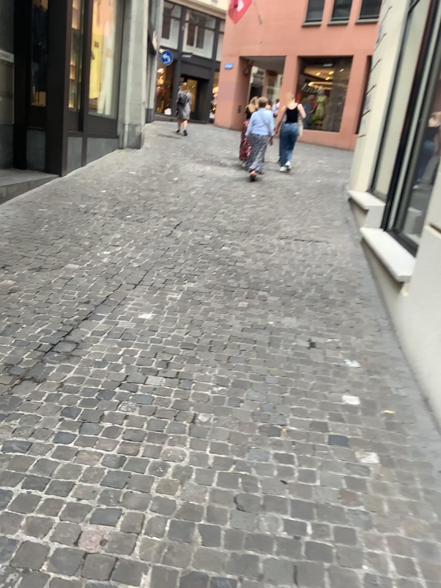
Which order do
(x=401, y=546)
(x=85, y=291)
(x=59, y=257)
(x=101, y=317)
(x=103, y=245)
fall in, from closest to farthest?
1. (x=401, y=546)
2. (x=101, y=317)
3. (x=85, y=291)
4. (x=59, y=257)
5. (x=103, y=245)

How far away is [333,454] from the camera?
222 centimetres

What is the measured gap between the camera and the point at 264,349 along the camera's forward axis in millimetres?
3244

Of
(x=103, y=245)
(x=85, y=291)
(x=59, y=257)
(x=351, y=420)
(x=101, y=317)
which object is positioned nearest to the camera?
(x=351, y=420)

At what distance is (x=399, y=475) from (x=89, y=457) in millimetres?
1341

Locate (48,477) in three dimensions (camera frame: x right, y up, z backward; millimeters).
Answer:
(-666, -739, -1890)

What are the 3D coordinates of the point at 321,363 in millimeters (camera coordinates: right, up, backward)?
(655, -484, -3127)

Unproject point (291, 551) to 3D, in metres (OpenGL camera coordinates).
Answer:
(0.25, -0.91, -1.68)

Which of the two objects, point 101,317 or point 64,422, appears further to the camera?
point 101,317

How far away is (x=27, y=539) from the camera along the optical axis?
5.25ft

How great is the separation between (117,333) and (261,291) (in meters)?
1.49

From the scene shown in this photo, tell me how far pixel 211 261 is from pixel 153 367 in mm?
2170

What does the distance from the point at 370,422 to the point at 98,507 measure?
142cm

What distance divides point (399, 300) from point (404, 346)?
46cm

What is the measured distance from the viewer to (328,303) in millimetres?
4191

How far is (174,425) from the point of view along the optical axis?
7.64ft

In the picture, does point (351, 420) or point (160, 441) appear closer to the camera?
point (160, 441)

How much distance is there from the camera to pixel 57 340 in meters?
3.06

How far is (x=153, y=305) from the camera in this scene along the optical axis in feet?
12.4

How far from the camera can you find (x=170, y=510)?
1.80m

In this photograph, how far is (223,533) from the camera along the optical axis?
1713 mm

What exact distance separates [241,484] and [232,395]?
2.33 feet

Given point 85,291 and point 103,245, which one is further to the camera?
point 103,245
